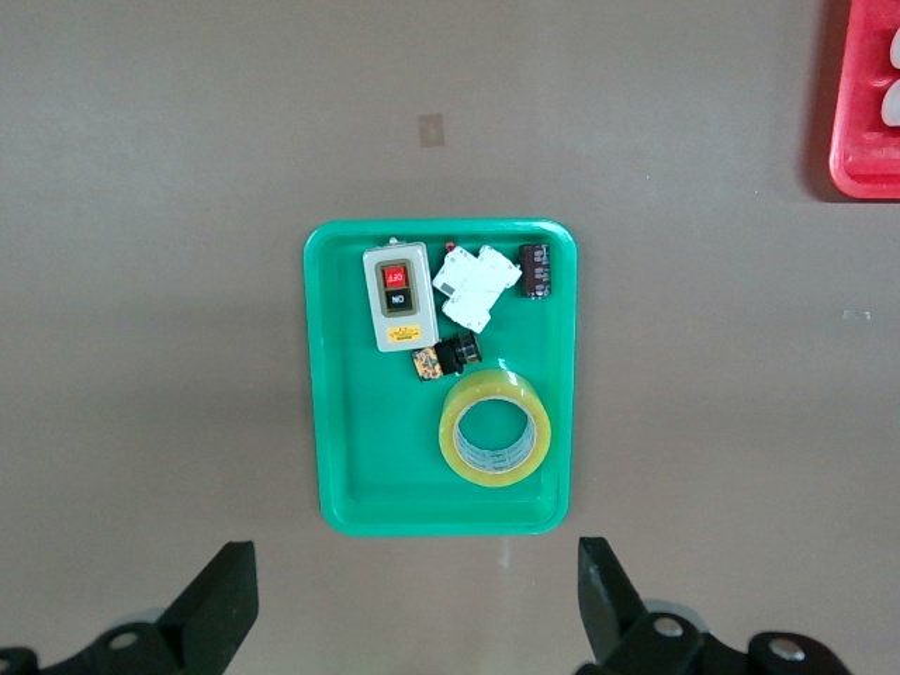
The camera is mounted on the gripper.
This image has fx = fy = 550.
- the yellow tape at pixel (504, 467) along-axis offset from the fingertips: 38.3 cm
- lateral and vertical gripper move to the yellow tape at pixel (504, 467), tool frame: 6.0 cm right; 9.8 cm down
